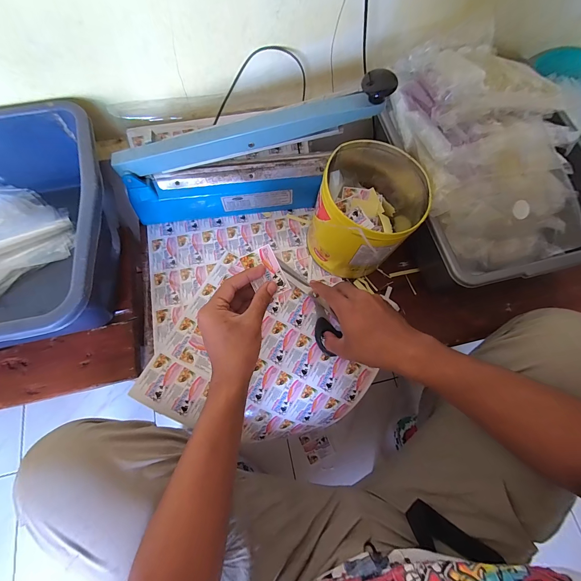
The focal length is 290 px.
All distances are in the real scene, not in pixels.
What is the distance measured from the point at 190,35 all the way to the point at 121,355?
493mm

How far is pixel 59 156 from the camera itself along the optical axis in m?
0.497

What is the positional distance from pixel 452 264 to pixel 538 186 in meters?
0.144

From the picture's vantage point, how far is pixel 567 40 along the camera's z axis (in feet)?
1.911

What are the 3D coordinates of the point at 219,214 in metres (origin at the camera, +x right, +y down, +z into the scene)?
(-0.132, -0.142, 0.538)

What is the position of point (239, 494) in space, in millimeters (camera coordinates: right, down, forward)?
(-67, 265, 374)

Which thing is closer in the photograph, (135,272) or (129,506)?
(129,506)

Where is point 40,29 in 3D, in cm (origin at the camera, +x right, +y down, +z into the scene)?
(-32.5, -33.9, 37.4)

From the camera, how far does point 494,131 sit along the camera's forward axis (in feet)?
1.258

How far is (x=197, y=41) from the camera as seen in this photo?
0.429 metres

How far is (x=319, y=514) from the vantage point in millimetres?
422

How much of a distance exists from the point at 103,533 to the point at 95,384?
8.34 inches

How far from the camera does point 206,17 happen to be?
0.406 metres

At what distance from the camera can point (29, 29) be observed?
37.2cm

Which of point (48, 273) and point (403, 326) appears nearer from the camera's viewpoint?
point (403, 326)

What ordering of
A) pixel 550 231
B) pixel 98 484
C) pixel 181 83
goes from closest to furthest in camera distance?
pixel 98 484 < pixel 550 231 < pixel 181 83

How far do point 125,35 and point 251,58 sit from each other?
0.181m

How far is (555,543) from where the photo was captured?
34.8 cm

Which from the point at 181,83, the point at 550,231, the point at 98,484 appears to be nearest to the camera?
the point at 98,484

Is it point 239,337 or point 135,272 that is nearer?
point 239,337

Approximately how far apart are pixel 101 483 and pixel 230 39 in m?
0.608

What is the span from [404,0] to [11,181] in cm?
72.9

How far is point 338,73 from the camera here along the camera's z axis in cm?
51.8
